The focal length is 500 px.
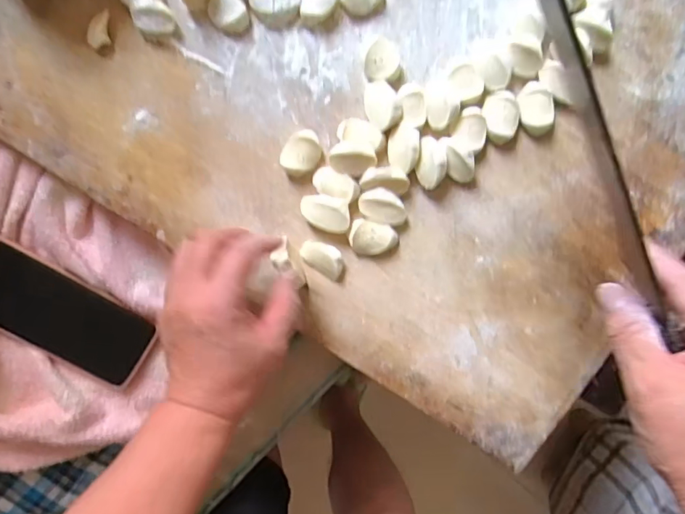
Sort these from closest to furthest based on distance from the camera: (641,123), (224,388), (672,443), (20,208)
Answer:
1. (672,443)
2. (224,388)
3. (641,123)
4. (20,208)

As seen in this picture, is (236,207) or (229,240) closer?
(229,240)

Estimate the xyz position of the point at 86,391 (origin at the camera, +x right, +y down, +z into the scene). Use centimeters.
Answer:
(-23.2, 12.2, 45.8)

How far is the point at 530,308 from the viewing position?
15.76 inches

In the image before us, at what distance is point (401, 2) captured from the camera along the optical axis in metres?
0.385

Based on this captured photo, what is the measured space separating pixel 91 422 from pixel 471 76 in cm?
43.5

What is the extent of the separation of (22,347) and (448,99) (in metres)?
0.416

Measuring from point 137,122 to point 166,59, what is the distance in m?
0.054

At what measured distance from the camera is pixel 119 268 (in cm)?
43.2

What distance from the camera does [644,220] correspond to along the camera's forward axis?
39.4 centimetres

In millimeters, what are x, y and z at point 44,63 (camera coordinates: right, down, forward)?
(-232, -150, 393)

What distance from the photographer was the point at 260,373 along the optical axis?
318 mm

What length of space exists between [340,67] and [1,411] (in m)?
0.415

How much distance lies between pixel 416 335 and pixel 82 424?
0.306 meters

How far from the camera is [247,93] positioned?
39.1cm

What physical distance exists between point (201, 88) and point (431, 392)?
0.991ft

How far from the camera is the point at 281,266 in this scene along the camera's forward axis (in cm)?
38.3

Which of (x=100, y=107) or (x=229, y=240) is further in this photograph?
(x=100, y=107)

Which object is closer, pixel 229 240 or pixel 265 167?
pixel 229 240

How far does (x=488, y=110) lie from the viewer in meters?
0.378

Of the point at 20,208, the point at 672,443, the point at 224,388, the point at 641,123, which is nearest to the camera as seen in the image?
the point at 672,443

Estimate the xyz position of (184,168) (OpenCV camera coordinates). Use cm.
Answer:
(-12.5, -7.0, 39.8)

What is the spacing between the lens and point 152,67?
0.392 meters
